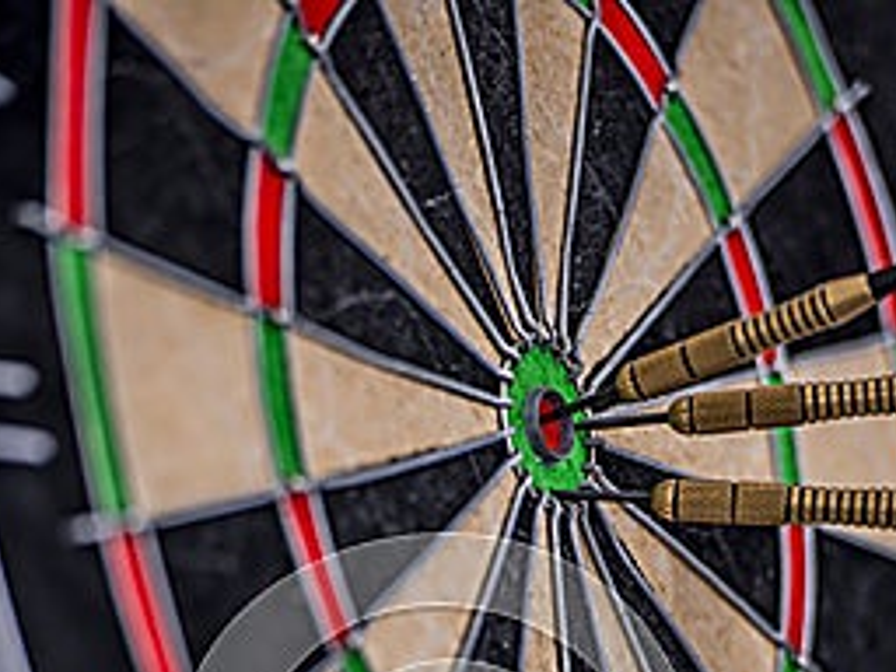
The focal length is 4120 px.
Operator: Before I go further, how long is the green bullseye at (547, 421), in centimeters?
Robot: 3.2 cm
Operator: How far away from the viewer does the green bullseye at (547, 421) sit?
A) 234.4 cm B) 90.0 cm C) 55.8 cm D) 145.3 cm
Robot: B
